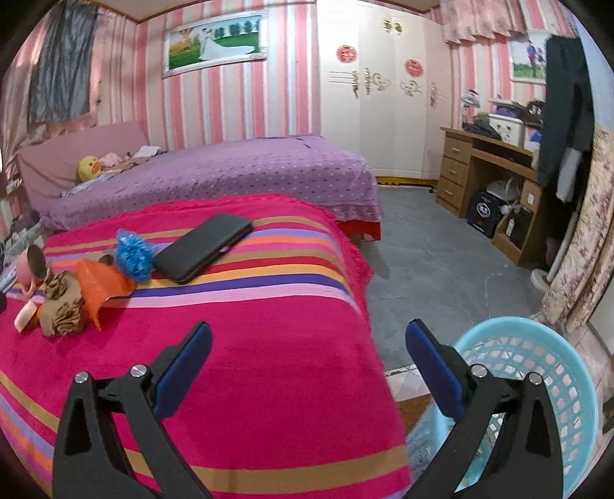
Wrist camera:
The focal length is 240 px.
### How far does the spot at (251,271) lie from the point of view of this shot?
Around 271 mm.

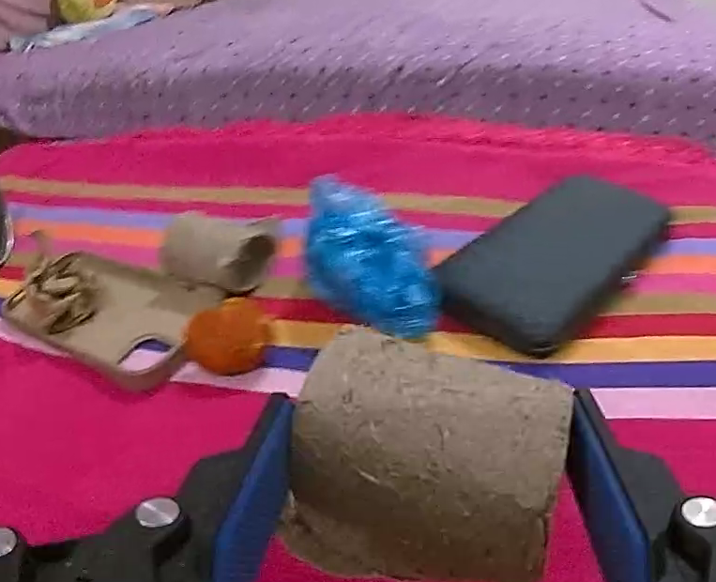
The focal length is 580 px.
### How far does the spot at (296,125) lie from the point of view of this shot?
Around 474 mm.

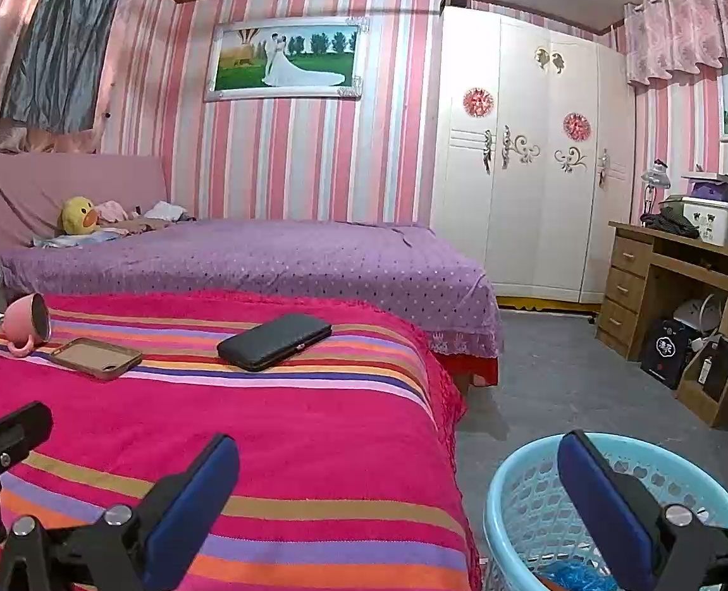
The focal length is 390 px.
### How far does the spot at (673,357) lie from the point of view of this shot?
Around 1448 mm.

